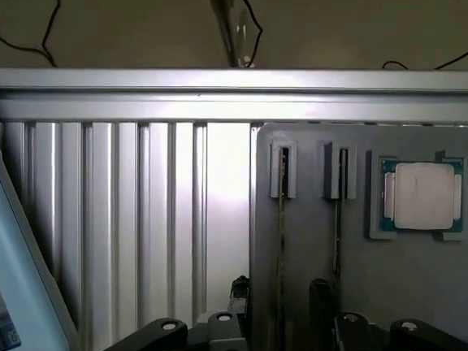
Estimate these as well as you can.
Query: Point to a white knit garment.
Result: No white knit garment visible
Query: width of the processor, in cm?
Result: 5.1
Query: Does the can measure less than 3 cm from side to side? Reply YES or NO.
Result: Not in this picture
